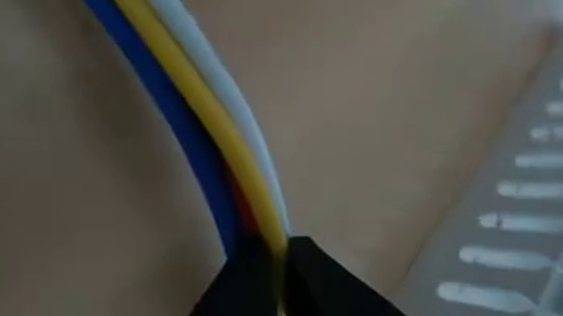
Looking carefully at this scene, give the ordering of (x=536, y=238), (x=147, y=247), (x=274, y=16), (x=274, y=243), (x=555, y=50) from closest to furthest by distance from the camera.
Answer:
(x=274, y=243)
(x=147, y=247)
(x=274, y=16)
(x=536, y=238)
(x=555, y=50)

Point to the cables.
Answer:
(164, 55)

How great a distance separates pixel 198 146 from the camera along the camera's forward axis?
10.3 cm

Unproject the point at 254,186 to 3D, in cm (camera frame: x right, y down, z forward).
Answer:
(-0.5, 0.5, 10.0)

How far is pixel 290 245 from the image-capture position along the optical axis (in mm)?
96

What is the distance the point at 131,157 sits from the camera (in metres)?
0.114

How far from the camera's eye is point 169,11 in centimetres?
9.3

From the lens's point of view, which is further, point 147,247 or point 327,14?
point 327,14

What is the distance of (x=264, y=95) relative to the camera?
14.0 cm

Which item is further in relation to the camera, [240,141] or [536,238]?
[536,238]

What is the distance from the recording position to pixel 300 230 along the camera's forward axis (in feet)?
0.491

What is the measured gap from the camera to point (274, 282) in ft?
0.271

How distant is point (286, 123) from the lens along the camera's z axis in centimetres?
14.5

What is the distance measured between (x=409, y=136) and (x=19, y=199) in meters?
0.124

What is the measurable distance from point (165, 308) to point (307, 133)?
0.059 m

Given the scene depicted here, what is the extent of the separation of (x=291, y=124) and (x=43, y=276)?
0.073 metres

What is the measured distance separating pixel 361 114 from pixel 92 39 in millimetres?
85

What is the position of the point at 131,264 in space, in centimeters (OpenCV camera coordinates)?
(-3.2, 2.2, 11.4)
